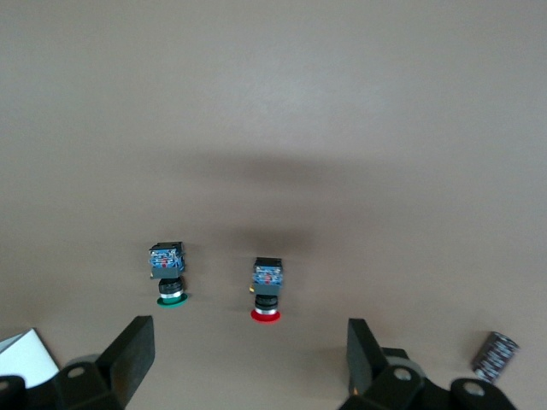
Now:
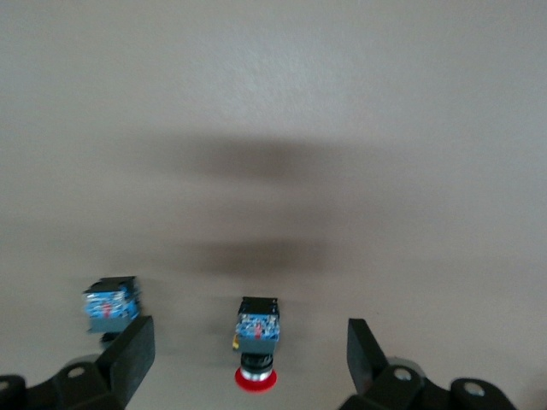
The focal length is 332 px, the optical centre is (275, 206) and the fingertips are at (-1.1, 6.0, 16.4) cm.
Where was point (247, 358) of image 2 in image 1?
[259, 298]
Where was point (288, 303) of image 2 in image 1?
[289, 262]
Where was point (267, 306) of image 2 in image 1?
[274, 262]
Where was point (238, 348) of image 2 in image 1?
[253, 292]
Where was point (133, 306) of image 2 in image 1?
[180, 262]
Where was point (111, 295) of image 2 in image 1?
[167, 252]
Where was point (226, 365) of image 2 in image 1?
[245, 303]
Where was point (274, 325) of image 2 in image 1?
[279, 274]
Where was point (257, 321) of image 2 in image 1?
[266, 271]
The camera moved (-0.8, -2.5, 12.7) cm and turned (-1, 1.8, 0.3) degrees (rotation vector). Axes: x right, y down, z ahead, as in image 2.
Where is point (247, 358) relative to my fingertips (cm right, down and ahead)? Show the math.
Match in image 1: (259, 298)
Lens distortion: small
Without the rotation = (259, 298) rotated by (1, -1.8, -0.3) degrees = (249, 292)
Shift in y = 292 - 358 = -66 px
Pixels from centre = 292 - 206 = 86 px
Depth = (focal length * move down - pixels from centre * move ahead) / shift = (332 * (-2.5) - 86 * 12.7) / (-66) = (-830 - 1092.2) / (-66) = -1922.2 / (-66) = 29.1 cm
Right of the camera = (x - centre x) * depth / focal length = (247 - 275) * 29.1 / 332 = -2.5 cm
Down from the camera = (y - centre y) * depth / focal length = (358 - 206) * 29.1 / 332 = 13.3 cm
Offset = (right, down, depth) - fingertips = (-2.5, 13.3, 29.1) - (-1.1, 6.0, 16.4) = (-1.4, 7.3, 12.7) cm
If I closed now, would that point be between the fingertips? no
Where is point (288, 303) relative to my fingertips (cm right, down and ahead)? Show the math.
Match in image 1: (289, 262)
Lens distortion: small
Without the rotation = (289, 262) rotated by (1, -1.8, -0.3) degrees = (279, 256)
Shift in y = 256 - 303 = -47 px
Pixels from centre = 256 - 206 = 50 px
Depth = (focal length * move down - pixels from centre * move ahead) / shift = (332 * (-2.5) - 50 * 12.7) / (-47) = (-830 - 635) / (-47) = -1465 / (-47) = 31.2 cm
Right of the camera = (x - centre x) * depth / focal length = (288 - 275) * 31.2 / 332 = 1.2 cm
Down from the camera = (y - centre y) * depth / focal length = (303 - 206) * 31.2 / 332 = 9.1 cm
Offset = (right, down, depth) - fingertips = (1.2, 9.1, 31.2) - (-1.1, 6.0, 16.4) = (2.3, 3.1, 14.8) cm
If I closed now, would that point be between the fingertips? no
